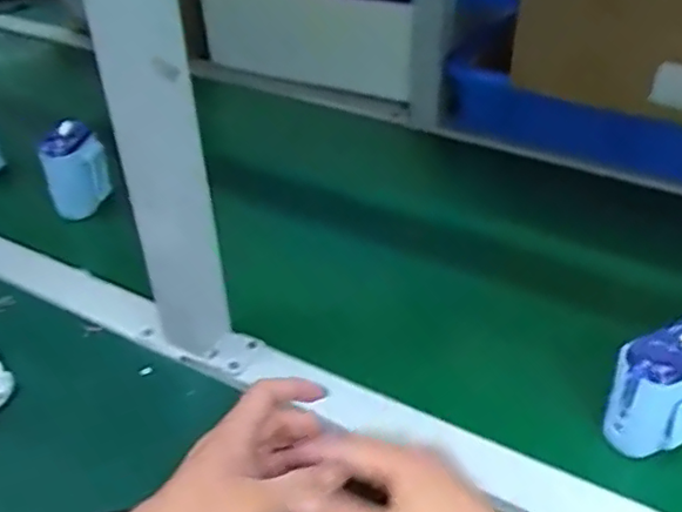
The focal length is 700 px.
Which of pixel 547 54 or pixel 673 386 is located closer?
pixel 673 386

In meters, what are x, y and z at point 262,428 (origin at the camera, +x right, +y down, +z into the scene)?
(-0.050, 0.110, 0.452)

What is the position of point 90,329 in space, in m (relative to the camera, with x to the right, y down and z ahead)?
(-0.206, 0.060, 0.584)

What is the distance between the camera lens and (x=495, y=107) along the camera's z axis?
2.493ft

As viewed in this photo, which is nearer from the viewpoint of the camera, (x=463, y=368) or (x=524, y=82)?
(x=463, y=368)

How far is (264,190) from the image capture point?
2.689 ft

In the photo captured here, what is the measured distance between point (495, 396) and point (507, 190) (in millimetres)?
293

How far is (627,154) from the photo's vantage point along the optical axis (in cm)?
76.6

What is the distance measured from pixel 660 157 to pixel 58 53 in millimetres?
1006

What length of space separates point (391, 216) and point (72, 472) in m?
0.398

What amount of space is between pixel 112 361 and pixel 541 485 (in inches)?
13.85

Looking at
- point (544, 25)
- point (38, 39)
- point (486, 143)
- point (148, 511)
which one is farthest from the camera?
point (38, 39)

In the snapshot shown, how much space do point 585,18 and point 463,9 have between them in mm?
139

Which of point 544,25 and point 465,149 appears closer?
point 544,25

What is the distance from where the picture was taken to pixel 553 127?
0.763 m

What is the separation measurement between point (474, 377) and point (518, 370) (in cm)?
3.6

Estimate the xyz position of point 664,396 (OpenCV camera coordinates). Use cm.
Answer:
(20.7, 9.0, 44.6)

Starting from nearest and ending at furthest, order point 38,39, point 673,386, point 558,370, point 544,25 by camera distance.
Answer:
point 673,386 < point 558,370 < point 544,25 < point 38,39

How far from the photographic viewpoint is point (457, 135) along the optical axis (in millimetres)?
790

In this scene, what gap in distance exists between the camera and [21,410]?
605mm

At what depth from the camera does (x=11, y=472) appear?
63.6 cm

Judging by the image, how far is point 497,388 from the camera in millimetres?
570

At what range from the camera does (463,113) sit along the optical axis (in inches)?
31.47
